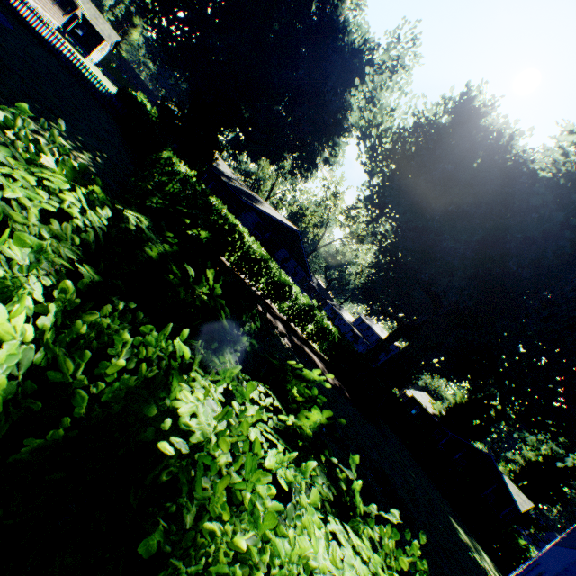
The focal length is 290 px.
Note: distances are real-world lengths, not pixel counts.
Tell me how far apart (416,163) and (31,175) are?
60.8ft

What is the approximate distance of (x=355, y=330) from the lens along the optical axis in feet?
218

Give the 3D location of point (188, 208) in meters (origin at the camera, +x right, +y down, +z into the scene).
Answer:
(-1.84, -1.47, 5.32)

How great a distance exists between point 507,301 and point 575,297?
2781mm

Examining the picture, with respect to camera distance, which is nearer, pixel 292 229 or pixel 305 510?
pixel 305 510

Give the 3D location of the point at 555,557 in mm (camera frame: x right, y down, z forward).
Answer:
(8200, 8255, 8820)

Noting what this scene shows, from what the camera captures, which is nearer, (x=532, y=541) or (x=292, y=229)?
(x=292, y=229)

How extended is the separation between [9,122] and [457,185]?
62.6 ft

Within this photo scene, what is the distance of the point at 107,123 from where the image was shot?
18.8 meters

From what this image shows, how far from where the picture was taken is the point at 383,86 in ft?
59.2

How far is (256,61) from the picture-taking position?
30828 mm

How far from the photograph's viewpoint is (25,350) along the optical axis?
83 centimetres

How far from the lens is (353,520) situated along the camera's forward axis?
1580 millimetres

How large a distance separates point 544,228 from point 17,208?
64.3ft

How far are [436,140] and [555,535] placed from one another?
106788 mm

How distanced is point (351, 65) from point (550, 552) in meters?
34.3

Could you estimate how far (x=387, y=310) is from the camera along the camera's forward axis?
5653 cm

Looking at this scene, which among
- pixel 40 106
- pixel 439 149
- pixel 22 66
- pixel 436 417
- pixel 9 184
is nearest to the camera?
pixel 9 184

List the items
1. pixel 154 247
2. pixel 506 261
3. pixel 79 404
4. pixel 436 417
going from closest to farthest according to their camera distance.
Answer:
pixel 79 404
pixel 154 247
pixel 506 261
pixel 436 417

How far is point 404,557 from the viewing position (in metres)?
1.51

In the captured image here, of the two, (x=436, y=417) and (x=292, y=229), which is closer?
(x=292, y=229)

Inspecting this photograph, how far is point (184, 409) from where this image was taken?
1.17 meters

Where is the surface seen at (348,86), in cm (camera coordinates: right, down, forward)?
(532, -1761, 2522)
